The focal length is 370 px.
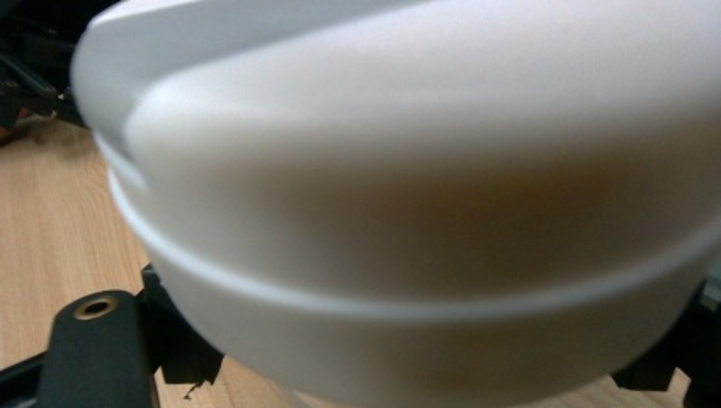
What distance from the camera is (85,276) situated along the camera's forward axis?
18.4 centimetres

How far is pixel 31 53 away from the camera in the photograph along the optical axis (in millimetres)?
299

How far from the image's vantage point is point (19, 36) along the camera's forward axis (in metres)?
0.295

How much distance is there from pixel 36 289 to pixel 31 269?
0.018 m

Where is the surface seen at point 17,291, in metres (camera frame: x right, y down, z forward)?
(-0.169, 0.043, 0.181)

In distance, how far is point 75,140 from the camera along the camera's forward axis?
29.6cm

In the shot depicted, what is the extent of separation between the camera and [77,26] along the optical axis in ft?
1.129

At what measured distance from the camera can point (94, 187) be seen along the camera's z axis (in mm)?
242

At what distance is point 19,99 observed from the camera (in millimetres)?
253

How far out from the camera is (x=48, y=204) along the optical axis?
234mm

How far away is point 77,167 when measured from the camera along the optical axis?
26.4 centimetres

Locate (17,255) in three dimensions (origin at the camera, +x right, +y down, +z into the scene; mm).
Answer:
(-187, 28, 201)

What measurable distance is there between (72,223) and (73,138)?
122mm

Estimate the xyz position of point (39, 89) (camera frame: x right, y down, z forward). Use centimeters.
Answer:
(-22.6, -8.2, 25.9)
